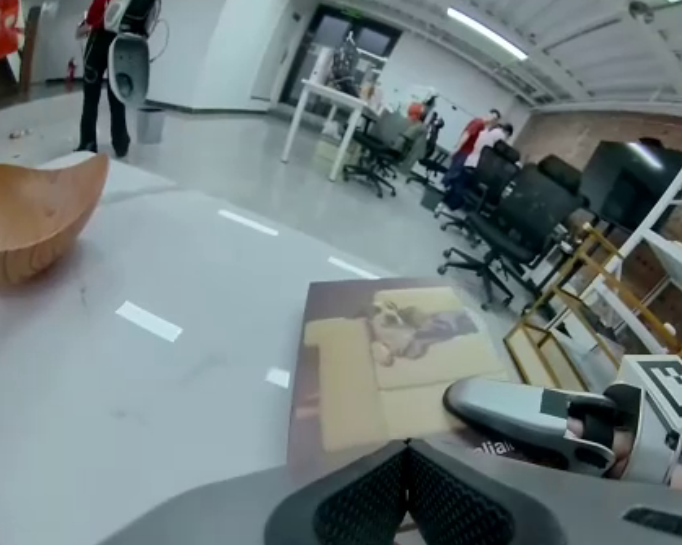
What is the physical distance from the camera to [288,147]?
219.0cm

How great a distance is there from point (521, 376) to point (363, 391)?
3.906ft

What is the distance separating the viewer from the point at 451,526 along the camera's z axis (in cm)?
5.1

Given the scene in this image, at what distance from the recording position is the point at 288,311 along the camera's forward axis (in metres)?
0.284

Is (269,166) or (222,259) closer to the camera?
(222,259)

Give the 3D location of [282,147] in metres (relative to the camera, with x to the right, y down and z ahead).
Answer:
(-0.678, -1.376, 2.710)

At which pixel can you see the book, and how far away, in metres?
[375, 361], 0.179 metres

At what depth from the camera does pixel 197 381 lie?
7.53 inches

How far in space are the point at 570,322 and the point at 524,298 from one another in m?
0.448

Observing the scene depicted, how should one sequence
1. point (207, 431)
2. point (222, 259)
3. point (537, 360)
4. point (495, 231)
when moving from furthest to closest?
point (495, 231) → point (537, 360) → point (222, 259) → point (207, 431)

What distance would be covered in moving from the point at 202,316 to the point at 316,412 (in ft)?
0.535

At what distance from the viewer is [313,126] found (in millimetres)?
4446

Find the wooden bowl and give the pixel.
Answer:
(10, 223)

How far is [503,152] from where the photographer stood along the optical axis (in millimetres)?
2216

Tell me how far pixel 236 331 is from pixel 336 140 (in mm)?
3002

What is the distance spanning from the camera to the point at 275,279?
0.319 meters

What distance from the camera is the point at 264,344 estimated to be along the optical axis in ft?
0.788

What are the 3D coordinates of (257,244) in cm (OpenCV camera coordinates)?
(-11.9, -4.1, 36.3)

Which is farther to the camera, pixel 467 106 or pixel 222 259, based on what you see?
pixel 467 106
